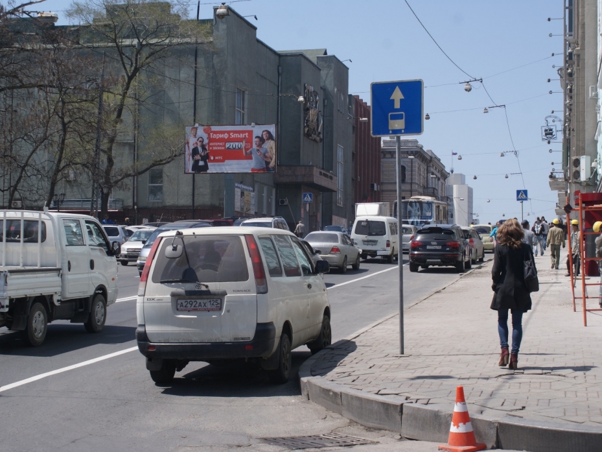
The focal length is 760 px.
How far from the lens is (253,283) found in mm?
7983

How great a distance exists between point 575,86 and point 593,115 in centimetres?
1054

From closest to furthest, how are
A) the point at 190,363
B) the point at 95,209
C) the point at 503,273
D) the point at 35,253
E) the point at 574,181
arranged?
the point at 503,273
the point at 190,363
the point at 35,253
the point at 574,181
the point at 95,209

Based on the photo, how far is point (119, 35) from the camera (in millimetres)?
44477

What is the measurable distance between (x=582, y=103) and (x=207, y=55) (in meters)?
22.8

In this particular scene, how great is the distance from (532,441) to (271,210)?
51350 mm

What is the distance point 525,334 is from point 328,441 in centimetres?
574

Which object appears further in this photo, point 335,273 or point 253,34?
point 253,34

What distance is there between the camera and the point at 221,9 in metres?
39.6

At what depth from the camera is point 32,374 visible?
356 inches

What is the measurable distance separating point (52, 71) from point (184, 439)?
78.3ft

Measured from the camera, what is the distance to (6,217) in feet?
38.7

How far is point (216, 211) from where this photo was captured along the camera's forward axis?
158 ft

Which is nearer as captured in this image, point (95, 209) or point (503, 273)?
point (503, 273)

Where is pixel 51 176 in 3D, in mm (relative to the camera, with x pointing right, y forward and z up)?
(-10191, 30994, 2038)

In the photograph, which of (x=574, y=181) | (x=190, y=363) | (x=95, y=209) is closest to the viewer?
(x=190, y=363)

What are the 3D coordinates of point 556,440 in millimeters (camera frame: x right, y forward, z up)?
(1865, 5535, -1558)

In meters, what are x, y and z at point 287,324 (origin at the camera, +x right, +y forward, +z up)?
(-0.15, 8.55, -1.11)

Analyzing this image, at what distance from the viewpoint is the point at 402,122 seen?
9245 mm

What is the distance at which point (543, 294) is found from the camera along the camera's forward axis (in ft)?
59.8

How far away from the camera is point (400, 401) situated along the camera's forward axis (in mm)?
6494

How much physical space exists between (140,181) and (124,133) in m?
7.04
